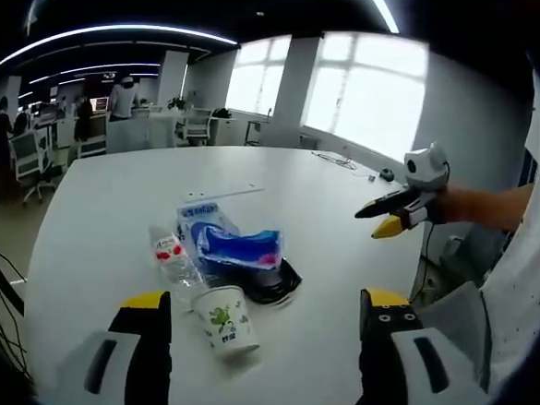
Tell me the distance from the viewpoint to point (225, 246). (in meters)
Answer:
0.312 m, roughly.
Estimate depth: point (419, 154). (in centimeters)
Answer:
Point (419, 154) sits about 25.1 cm away.
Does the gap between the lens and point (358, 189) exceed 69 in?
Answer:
no
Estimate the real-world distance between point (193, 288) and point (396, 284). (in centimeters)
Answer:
~43.9 cm
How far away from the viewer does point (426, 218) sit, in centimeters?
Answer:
Roughly 24.3 cm.
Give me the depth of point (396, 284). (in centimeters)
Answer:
36.6 cm, roughly.
